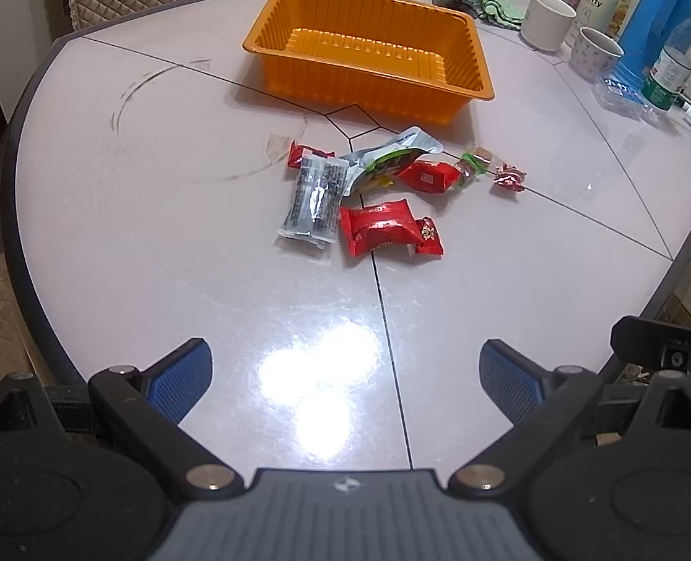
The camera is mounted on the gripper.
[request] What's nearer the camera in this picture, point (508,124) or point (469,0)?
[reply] Point (508,124).
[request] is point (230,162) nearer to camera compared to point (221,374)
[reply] No.
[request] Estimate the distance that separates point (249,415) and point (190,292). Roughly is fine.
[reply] 11 cm.
